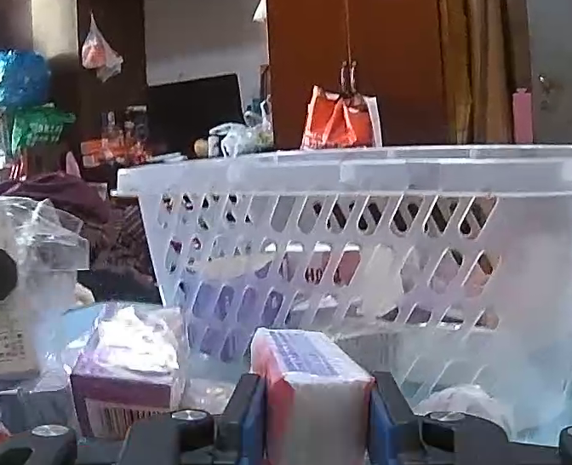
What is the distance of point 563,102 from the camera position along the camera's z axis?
2518 mm

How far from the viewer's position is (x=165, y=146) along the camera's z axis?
3327 millimetres

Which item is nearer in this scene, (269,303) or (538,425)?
(538,425)

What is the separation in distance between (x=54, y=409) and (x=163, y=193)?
15.9 cm

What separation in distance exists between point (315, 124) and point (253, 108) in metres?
0.590

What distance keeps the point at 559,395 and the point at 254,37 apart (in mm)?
3197

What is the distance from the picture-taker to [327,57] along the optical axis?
2634 mm

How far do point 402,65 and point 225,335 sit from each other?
2317mm

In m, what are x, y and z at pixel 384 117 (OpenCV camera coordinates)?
(0.403, -0.473, 2.575)

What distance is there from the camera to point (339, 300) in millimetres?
304

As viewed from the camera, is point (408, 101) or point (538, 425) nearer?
point (538, 425)

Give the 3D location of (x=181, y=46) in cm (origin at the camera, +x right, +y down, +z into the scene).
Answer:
(-60.2, -106.3, 350.4)

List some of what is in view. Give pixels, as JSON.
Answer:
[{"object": "purple box", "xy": [119, 393]}]

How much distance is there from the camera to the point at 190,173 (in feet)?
1.097

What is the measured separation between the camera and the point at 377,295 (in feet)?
0.956

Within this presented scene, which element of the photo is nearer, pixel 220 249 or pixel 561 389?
pixel 561 389

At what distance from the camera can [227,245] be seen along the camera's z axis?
33.7 cm

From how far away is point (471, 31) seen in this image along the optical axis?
2.626 metres
